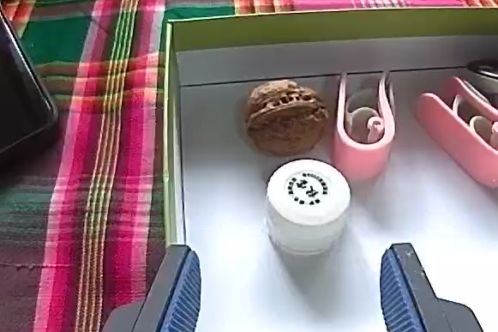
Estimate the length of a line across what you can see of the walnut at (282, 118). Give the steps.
True span: about 3.0 cm
Opposite edges: (245, 118), (328, 118)
Span in pixels = 328 - 245 = 83 px
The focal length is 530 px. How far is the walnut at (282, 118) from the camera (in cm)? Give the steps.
Depth = focal length * true span / span in pixels = 530 * 3.0 / 83 = 19.2 cm
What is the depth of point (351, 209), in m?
0.19
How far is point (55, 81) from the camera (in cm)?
22.4
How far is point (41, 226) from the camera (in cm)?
17.6
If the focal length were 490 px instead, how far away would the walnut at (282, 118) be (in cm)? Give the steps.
Depth = focal length * true span / span in pixels = 490 * 3.0 / 83 = 17.7 cm
